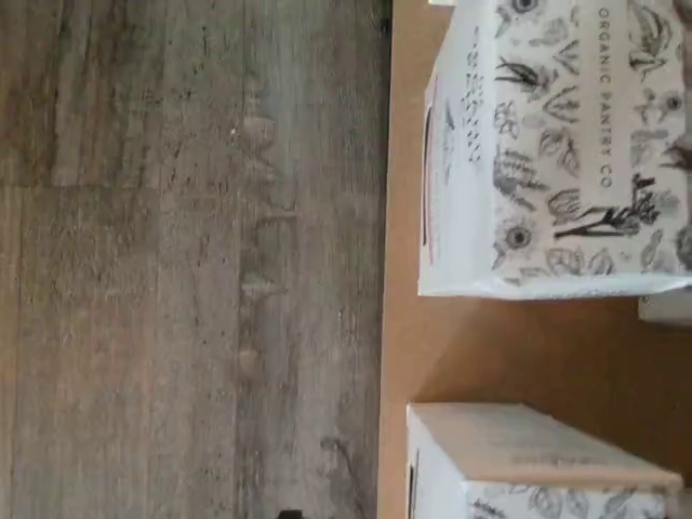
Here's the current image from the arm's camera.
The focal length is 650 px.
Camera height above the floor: 0.442 m
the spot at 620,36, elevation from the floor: 0.257 m
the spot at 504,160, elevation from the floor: 0.253 m
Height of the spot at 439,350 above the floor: 0.071 m
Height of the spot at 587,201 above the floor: 0.258 m
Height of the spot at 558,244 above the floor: 0.257 m
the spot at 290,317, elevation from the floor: 0.000 m
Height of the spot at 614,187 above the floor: 0.259 m
